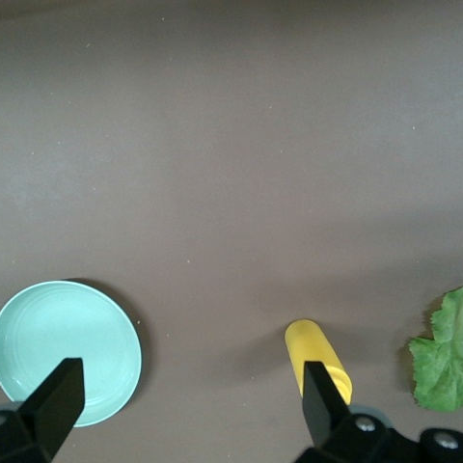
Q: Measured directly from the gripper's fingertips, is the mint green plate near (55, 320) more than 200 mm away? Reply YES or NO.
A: YES
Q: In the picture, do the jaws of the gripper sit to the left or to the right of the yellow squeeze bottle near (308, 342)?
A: Left
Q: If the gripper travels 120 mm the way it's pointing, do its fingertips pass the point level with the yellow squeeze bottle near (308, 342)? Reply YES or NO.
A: NO
